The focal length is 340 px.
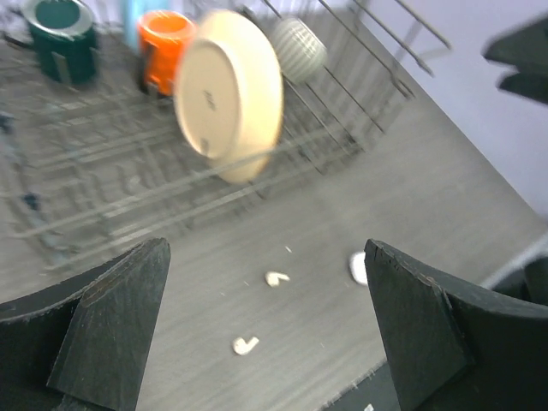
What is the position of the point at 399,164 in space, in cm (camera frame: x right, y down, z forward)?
(23.2, -7.9, 62.4)

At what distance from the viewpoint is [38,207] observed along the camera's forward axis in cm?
31.8

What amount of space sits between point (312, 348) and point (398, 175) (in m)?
0.348

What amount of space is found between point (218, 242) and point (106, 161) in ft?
0.648

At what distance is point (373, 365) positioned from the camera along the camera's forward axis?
1.407ft

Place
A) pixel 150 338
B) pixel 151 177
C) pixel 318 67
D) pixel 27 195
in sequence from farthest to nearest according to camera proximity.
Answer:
pixel 318 67
pixel 151 177
pixel 27 195
pixel 150 338

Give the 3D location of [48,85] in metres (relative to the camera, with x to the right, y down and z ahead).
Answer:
(-0.335, -0.181, 0.492)

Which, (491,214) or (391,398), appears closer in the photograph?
(391,398)

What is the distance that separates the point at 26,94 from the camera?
0.485 metres

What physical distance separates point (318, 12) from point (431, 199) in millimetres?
543

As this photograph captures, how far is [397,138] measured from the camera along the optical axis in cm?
66.0

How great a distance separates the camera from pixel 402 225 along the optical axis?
21.81 inches

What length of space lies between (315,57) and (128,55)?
31.2 centimetres

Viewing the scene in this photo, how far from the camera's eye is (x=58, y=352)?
2.88 inches

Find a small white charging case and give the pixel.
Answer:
(358,267)

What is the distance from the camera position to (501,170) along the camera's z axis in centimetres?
72.2

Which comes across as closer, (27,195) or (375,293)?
(375,293)

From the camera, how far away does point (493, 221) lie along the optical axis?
0.613 metres
